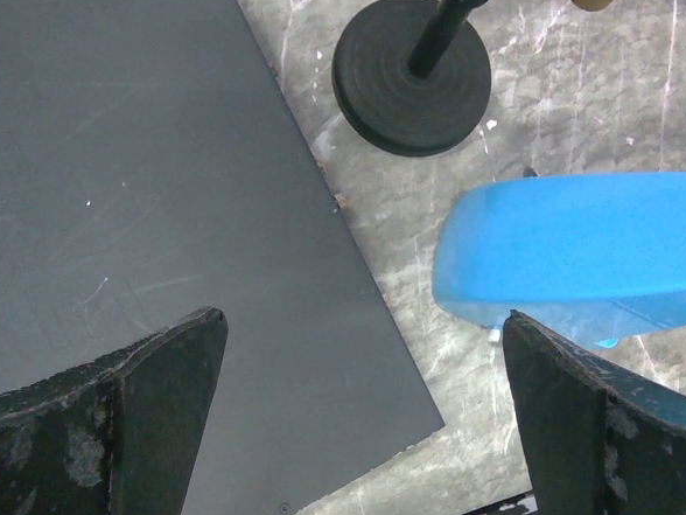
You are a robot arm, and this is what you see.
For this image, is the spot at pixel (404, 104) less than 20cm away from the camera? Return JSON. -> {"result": false}
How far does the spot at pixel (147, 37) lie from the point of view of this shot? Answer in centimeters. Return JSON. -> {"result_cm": 28.4}
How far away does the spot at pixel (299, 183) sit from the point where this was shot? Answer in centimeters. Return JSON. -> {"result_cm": 28.9}
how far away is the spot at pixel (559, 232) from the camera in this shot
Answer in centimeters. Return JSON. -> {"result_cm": 22.5}
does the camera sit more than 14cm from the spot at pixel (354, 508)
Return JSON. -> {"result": true}
